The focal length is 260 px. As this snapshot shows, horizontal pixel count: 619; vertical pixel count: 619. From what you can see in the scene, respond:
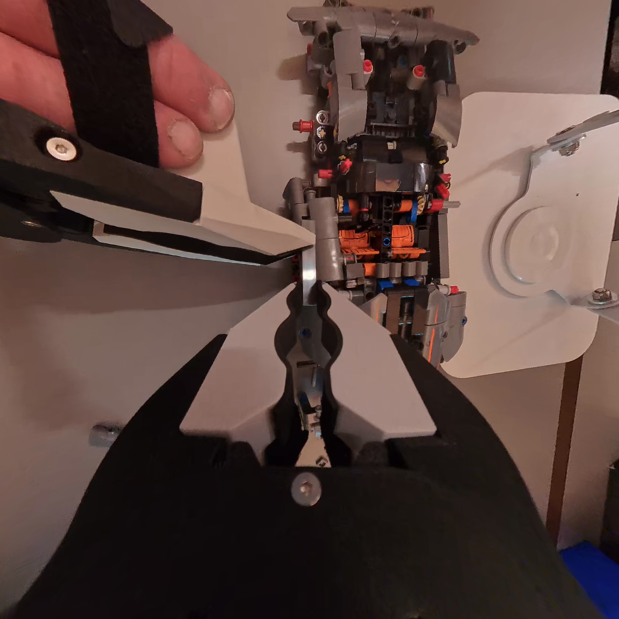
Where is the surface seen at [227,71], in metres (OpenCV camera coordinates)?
(-0.052, -0.151, 0.165)

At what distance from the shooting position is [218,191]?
3.84 inches

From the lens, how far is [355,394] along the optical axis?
2.87 inches

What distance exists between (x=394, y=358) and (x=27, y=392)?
0.810 ft

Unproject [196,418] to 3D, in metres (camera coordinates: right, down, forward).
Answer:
(-0.029, 0.028, 0.066)

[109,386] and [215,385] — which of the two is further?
[109,386]

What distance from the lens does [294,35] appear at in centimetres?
16.7

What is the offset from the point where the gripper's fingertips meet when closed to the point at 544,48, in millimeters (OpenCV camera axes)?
(176, -182, 43)

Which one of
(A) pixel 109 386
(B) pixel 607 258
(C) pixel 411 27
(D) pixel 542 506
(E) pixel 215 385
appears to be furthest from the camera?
(D) pixel 542 506

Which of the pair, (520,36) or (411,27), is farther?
(520,36)

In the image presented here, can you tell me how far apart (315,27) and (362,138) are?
6.4cm

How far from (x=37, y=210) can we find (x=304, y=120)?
6.22 inches

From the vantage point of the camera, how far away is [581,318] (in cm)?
24.5

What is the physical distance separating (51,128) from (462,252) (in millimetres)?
241

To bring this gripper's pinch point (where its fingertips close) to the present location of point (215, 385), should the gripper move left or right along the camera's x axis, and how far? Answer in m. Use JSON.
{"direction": "left", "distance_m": 0.027}

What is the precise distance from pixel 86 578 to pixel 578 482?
45.4 centimetres

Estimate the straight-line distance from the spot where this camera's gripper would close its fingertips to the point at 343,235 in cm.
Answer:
4.2

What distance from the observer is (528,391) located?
25.7cm

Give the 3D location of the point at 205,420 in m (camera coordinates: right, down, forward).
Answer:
(-0.026, 0.028, 0.065)

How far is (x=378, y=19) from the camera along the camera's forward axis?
140 millimetres

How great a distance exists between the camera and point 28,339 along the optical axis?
0.175 metres

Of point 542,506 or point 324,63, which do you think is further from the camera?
point 542,506

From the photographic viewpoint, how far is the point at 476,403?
0.250 meters

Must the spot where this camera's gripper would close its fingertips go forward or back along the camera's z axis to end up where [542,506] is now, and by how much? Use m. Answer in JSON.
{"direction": "forward", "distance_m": 0.141}

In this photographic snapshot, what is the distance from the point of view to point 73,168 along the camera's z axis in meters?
0.068

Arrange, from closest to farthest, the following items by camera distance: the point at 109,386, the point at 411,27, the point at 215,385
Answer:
the point at 215,385
the point at 411,27
the point at 109,386

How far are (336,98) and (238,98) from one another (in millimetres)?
72
